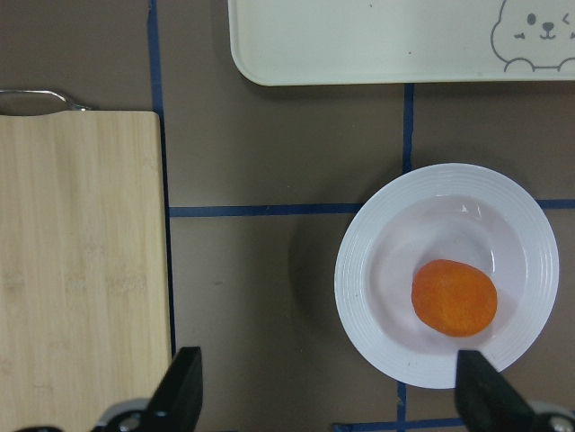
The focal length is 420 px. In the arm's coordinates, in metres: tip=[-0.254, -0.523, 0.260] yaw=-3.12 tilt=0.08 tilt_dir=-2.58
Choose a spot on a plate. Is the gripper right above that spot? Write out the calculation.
Plate: pixel (458, 211)
Spot straight below the gripper: (287, 255)
Gap right in the picture ≈ 0.168 m
Gap up in the picture ≈ 0.040 m
Picture right, in the arm's axes = (cos(yaw), sin(yaw)) = (cos(-3.12), sin(-3.12)) = (-1.000, -0.022)
Picture up, in the arm's axes = (-sin(yaw), cos(yaw)) = (0.022, -1.000)
Move = gap right × picture right + gap up × picture up = 0.168 × (-1.000, -0.022) + 0.040 × (0.022, -1.000) = (-0.167, -0.044) m
New position = tip + move = (-0.254, -0.523) + (-0.167, -0.044) = (-0.421, -0.567) m
Length of the move = √((-0.167)² + (-0.044)²) = 0.173 m
Lined up (within 0.02 m)? 0.173 ≥ 0.02, so no
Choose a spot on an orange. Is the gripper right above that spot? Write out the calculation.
Orange: pixel (454, 296)
Spot straight below the gripper: (287, 255)
Gap right in the picture ≈ 0.142 m
Gap up in the picture ≈ -0.030 m
Picture right, in the arm's axes = (cos(yaw), sin(yaw)) = (cos(-3.12), sin(-3.12)) = (-1.000, -0.022)
Picture up, in the arm's axes = (-sin(yaw), cos(yaw)) = (0.022, -1.000)
Move = gap right × picture right + gap up × picture up = 0.142 × (-1.000, -0.022) + (-0.030) × (0.022, -1.000) = (-0.143, 0.027) m
New position = tip + move = (-0.254, -0.523) + (-0.143, 0.027) = (-0.397, -0.496) m
Length of the move = √((-0.143)² + 0.027²) = 0.146 m
Lined up (within 0.02 m)? 0.146 ≥ 0.02, so no
